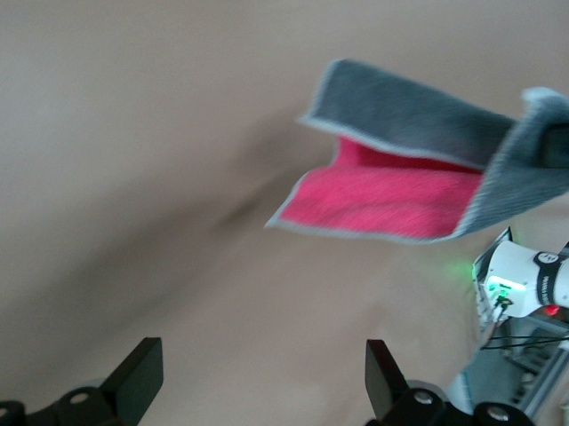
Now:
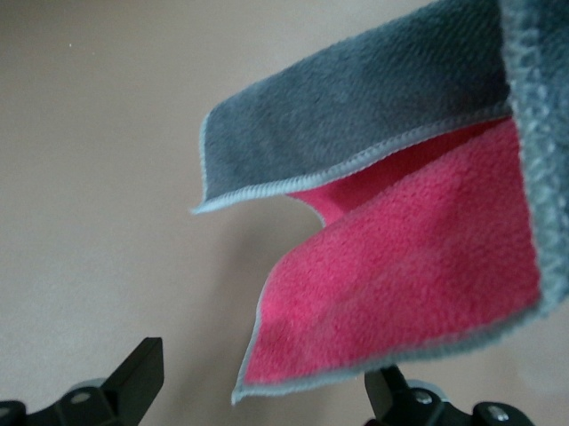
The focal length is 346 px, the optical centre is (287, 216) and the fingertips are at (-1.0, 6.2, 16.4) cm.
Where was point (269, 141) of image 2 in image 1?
[373, 110]
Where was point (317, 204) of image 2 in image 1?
[345, 149]
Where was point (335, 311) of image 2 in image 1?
[357, 208]
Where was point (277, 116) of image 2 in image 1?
[385, 104]
